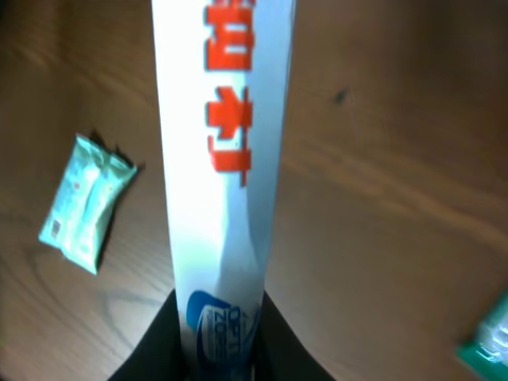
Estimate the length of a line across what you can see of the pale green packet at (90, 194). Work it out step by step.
Real size ≈ 12.8 cm
Edge pixels: (66, 256), (107, 152)
Size in the image = √((107 − 66)² + (256 − 152)²) = 112 px
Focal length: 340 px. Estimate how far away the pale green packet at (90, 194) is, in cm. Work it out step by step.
Distance from the camera = focal length × real size / size in the image = 340 × 12.8 / 112 = 38.9 cm
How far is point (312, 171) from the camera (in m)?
0.341
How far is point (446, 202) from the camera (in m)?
0.309
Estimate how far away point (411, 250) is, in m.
0.314
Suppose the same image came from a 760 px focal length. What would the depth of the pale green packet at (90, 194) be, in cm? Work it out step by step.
Distance from the camera = focal length × real size / size in the image = 760 × 12.8 / 112 = 86.9 cm
